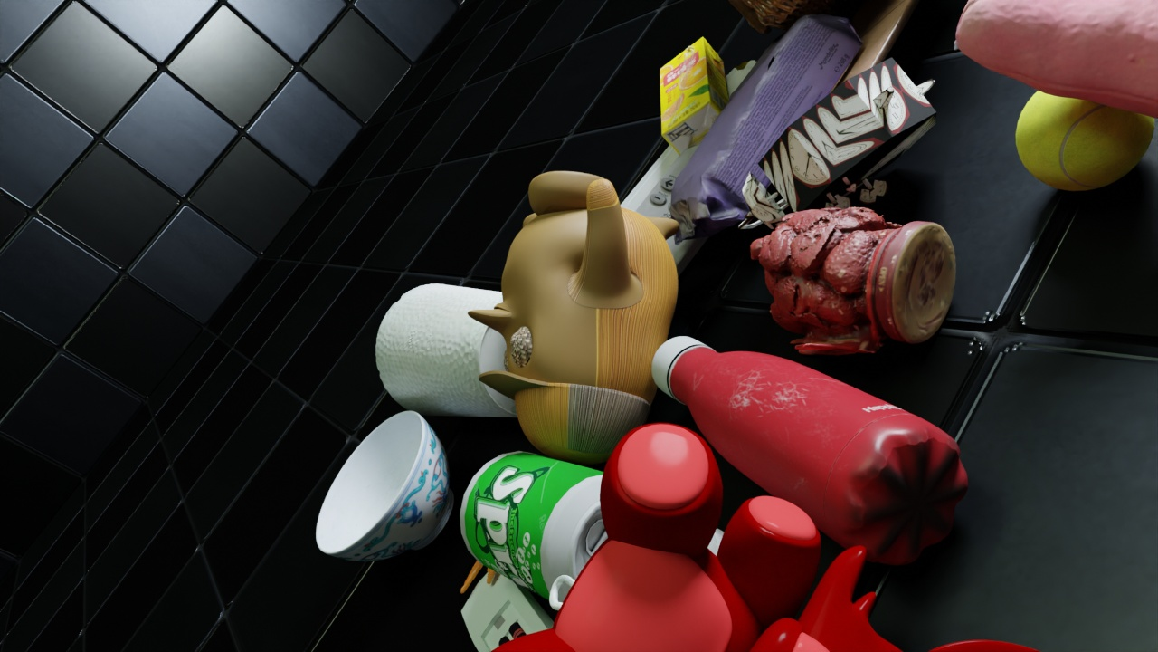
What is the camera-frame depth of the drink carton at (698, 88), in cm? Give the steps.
Opposite edges: (696, 41), (695, 145)
Physical size parallel to the image plane ≈ 10.1 cm
Size in pixels = √((696 − 695)² + (145 − 41)²) = 104 px
Focal length ≈ 830 px
Depth = focal length × physical size / size in pixels = 830 × 10.1 / 104 = 80.6 cm
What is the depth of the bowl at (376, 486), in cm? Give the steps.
Opposite edges: (386, 419), (386, 559)
Physical size parallel to the image plane ≈ 12.8 cm
Size in pixels = 559 − 419 = 140 px
Depth = focal length × physical size / size in pixels = 830 × 12.8 / 140 = 75.9 cm
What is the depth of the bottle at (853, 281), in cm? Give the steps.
Opposite edges: (752, 259), (956, 259)
Physical size parallel to the image plane ≈ 12.6 cm
Size in pixels = 956 − 752 = 204 px
Depth = focal length × physical size / size in pixels = 830 × 12.6 / 204 = 51.3 cm
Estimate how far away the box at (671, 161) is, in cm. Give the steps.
Opposite edges: (755, 60), (630, 209)
Physical size parallel to the image plane ≈ 19.2 cm
Size in pixels = √((755 − 630)² + (209 − 60)²) = 194 px
Depth = focal length × physical size / size in pixels = 830 × 19.2 / 194 = 82.1 cm
